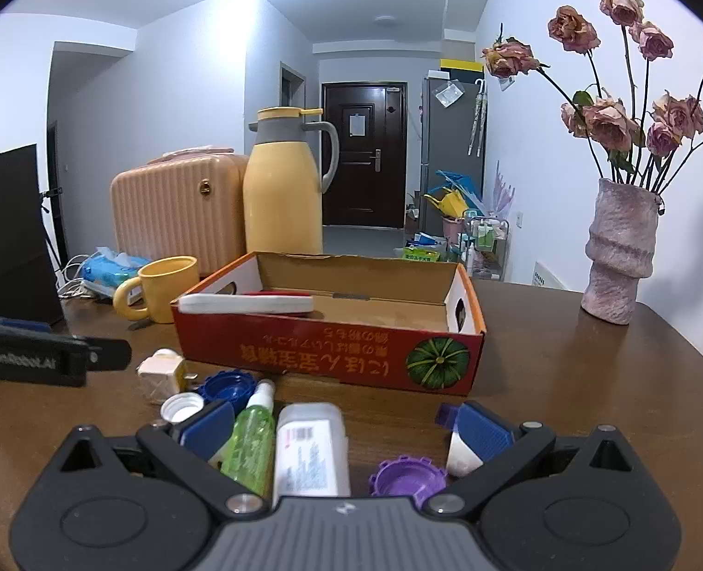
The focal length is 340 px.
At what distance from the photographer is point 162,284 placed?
1.432ft

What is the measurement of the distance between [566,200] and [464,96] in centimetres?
197.4

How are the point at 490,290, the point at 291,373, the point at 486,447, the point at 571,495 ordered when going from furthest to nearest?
the point at 490,290, the point at 291,373, the point at 486,447, the point at 571,495

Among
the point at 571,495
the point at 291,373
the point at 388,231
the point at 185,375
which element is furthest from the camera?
the point at 388,231

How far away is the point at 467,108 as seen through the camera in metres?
2.628

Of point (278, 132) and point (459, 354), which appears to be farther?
point (278, 132)

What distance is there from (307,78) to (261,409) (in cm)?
462.6

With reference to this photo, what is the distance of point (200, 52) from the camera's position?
2.351m

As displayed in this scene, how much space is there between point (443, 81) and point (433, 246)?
1516 millimetres

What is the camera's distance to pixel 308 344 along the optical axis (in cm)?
32.3

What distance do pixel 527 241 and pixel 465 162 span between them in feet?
4.792

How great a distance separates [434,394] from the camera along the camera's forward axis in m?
0.320

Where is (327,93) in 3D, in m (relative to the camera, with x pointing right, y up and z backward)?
(-0.326, 2.761, -4.365)

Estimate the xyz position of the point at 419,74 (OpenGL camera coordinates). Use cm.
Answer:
(92.4, 291.5, -400.8)

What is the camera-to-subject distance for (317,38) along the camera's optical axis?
365.6 centimetres

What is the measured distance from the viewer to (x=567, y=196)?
3.685 feet

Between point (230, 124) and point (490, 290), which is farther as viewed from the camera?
point (230, 124)

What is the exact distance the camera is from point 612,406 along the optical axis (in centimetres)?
28.2

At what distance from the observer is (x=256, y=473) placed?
0.198m

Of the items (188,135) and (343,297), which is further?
(188,135)

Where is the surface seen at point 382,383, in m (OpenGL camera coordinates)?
(0.031, -0.095, -0.326)

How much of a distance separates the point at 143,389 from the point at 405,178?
4660 millimetres

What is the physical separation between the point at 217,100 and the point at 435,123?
6.195 feet
